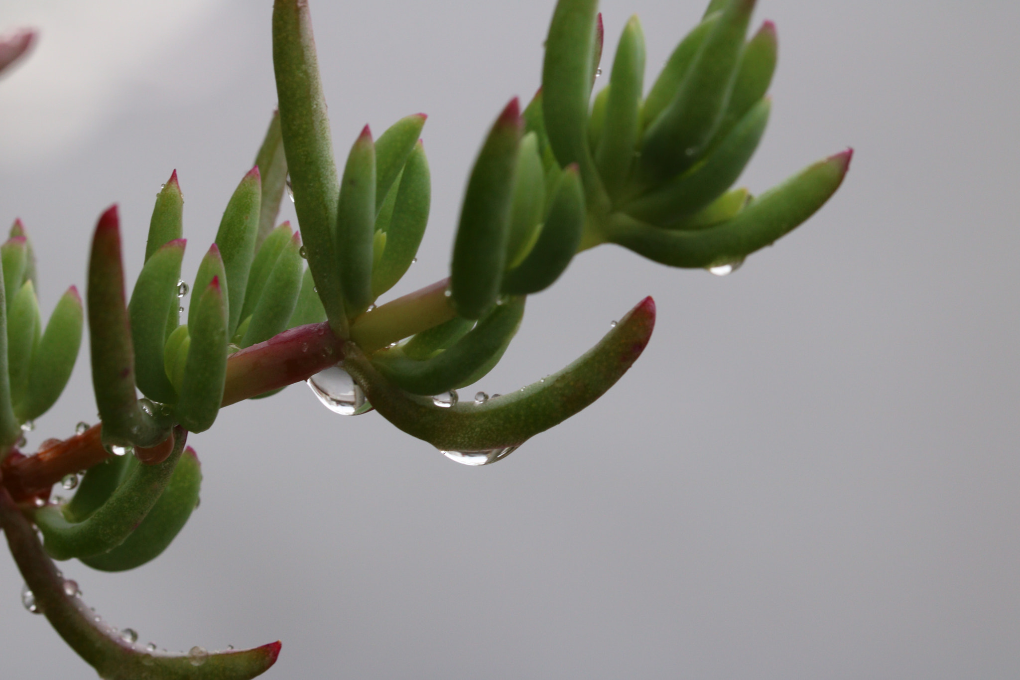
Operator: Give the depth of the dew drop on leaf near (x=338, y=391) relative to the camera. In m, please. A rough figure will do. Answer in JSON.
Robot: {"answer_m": 0.12}
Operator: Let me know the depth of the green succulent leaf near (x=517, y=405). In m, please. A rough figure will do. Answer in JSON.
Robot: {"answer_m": 0.11}
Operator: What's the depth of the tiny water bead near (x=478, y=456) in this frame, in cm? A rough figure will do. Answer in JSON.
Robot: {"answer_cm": 11}
